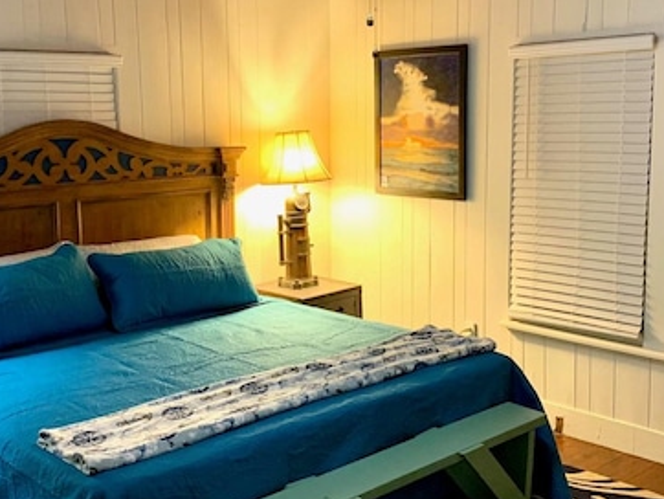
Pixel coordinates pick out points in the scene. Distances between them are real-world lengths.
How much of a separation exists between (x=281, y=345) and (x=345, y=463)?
0.81m

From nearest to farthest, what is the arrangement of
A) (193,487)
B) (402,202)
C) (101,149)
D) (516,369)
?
1. (193,487)
2. (516,369)
3. (101,149)
4. (402,202)

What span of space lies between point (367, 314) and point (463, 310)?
0.69 m

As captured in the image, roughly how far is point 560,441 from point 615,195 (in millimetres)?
1218

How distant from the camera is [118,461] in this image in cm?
228

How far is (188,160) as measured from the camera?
4430 mm

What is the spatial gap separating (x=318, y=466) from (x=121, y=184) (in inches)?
80.8

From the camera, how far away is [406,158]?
15.5 ft

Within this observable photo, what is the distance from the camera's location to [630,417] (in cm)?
398

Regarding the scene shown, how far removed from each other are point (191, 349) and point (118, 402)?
2.03ft

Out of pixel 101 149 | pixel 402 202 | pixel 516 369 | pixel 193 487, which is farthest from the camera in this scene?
pixel 402 202

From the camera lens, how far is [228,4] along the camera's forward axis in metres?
4.59

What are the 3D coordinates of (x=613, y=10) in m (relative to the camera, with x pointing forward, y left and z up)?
(3.81, -1.26, 1.07)

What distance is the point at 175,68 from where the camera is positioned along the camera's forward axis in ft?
14.5

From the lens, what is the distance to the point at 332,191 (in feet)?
17.0

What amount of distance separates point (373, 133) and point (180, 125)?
3.69 ft

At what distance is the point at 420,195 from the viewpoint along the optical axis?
4.67 metres

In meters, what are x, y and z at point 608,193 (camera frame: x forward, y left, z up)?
(3.91, -1.26, 0.26)

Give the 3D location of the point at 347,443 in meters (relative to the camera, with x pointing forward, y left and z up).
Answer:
(2.73, -0.05, -0.61)

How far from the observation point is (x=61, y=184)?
3945 mm

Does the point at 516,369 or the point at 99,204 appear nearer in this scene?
the point at 516,369

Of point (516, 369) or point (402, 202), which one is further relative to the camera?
point (402, 202)
